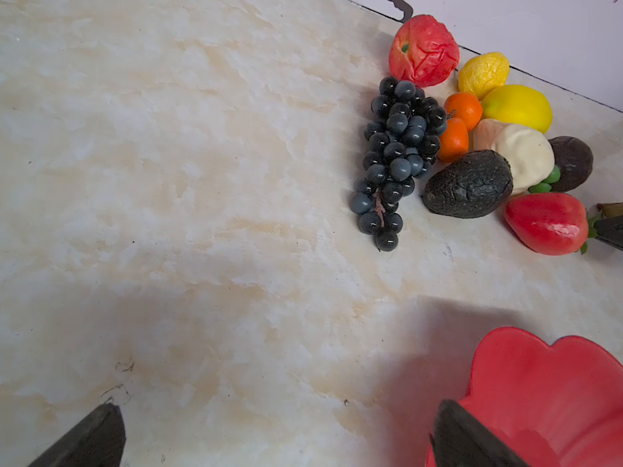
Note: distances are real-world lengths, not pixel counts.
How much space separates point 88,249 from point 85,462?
15.7 cm

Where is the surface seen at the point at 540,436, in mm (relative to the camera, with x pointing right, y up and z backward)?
(175, -148, -275)

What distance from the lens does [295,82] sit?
344 millimetres

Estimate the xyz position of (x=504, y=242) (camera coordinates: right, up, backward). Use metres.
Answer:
(0.199, -0.009, -0.369)

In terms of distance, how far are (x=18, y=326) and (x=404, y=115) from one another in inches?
12.49

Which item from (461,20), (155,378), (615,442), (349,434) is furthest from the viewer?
(461,20)

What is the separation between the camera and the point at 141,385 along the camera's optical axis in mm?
177

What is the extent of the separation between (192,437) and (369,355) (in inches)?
5.13

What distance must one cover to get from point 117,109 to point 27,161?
0.075m

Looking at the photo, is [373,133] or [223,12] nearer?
[373,133]

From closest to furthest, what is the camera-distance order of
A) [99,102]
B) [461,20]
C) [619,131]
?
[99,102] → [461,20] → [619,131]

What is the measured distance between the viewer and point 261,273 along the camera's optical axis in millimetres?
238

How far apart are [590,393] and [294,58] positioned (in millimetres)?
380

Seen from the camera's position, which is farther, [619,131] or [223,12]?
[619,131]

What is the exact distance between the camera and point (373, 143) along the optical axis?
30.5 centimetres

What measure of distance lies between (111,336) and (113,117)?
15.8 centimetres

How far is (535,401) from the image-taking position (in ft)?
0.877

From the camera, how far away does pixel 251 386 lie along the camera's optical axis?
0.203m

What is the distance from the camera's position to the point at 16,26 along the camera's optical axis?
0.239 meters

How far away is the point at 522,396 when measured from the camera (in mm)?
262

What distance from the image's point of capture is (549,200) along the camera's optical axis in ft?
1.194

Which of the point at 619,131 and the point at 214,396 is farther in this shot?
the point at 619,131

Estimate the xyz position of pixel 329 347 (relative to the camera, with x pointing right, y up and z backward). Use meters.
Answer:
(0.011, -0.076, -0.236)
